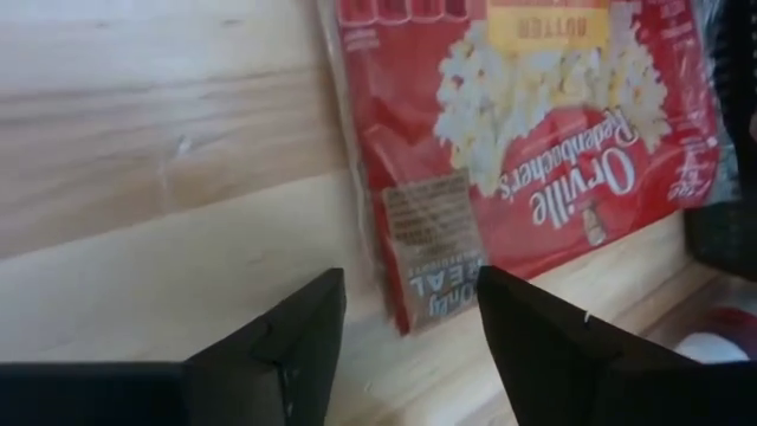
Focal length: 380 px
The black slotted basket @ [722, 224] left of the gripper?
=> no
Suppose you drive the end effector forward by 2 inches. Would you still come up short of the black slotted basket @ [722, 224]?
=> yes
